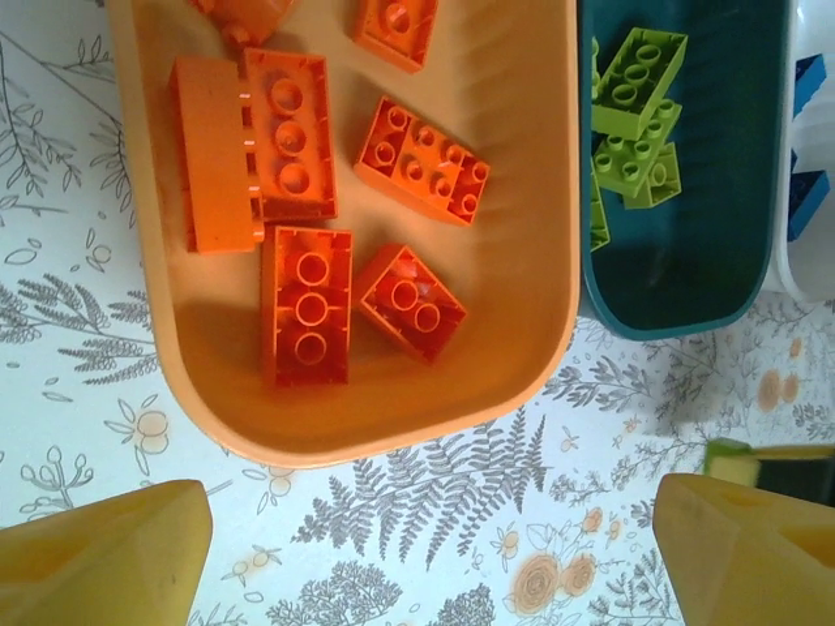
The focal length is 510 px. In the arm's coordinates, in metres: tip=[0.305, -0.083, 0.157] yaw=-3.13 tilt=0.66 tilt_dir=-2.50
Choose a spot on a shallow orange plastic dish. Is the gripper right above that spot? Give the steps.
Shallow orange plastic dish: pixel (497, 81)
Spot straight below the gripper: (262, 383)
Offset right in the picture ~ 0.111 m
Offset up in the picture ~ 0.130 m
Picture right, in the arm's axes = (cos(yaw), sin(yaw)) = (cos(-3.13), sin(-3.13)) = (-1.000, -0.012)
Picture up, in the arm's axes = (-sin(yaw), cos(yaw)) = (0.012, -1.000)
Move = offset right * picture right + offset up * picture up = 0.111 * (-1.000, -0.012) + 0.130 * (0.012, -1.000) = (-0.109, -0.131) m
Target = tip + move = (0.305, -0.083) + (-0.109, -0.131) = (0.196, -0.214) m
Distance to move = sqrt((-0.109)**2 + (-0.131)**2) = 0.170 m
Lined up (within 0.02 m)? 0.170 >= 0.02, so no
